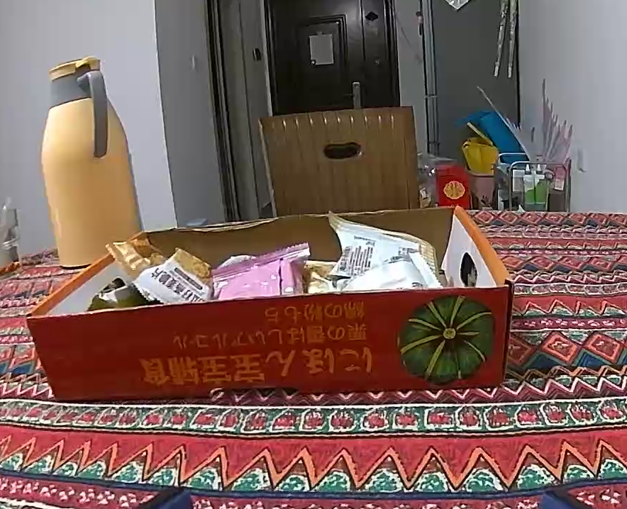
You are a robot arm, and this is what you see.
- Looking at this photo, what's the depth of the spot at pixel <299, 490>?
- ~24.0 cm
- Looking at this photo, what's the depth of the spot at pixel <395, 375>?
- ~31.5 cm
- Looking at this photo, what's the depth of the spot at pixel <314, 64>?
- ~481.0 cm
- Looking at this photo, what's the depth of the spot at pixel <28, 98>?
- ~289.0 cm
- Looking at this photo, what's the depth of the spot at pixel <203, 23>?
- ~340.4 cm
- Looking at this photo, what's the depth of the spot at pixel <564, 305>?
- ~42.5 cm
